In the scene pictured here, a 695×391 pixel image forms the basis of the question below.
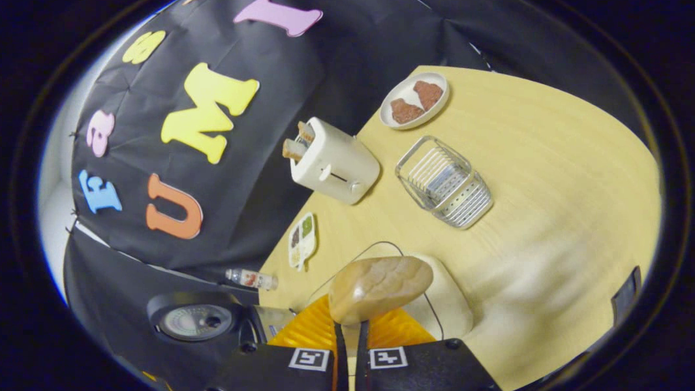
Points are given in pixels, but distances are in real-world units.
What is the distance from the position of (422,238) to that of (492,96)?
31.7 cm

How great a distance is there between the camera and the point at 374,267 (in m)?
0.08

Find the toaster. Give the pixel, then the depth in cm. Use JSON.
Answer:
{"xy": [333, 162], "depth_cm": 39.5}

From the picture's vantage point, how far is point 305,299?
493 millimetres

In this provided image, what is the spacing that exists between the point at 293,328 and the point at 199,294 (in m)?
0.37

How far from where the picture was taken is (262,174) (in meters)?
0.74

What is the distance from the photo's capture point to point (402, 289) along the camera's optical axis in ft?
0.24

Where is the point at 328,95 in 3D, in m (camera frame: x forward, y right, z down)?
(0.637, -0.063, -0.384)

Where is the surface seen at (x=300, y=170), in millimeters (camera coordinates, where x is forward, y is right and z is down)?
(402, -92, -57)

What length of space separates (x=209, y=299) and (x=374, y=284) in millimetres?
414

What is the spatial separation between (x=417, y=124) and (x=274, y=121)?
0.48 meters

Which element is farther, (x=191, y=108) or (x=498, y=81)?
(x=191, y=108)

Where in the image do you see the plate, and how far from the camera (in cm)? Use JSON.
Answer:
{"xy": [415, 100], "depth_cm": 44.8}

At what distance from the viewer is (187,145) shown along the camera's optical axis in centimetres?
58.9

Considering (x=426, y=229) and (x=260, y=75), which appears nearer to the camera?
(x=426, y=229)

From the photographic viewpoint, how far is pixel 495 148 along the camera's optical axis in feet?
0.82

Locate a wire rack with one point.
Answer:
(444,181)

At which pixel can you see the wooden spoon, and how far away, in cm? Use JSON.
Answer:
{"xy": [381, 287], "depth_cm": 7.5}

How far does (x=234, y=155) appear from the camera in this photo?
669 millimetres

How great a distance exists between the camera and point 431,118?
0.39 metres
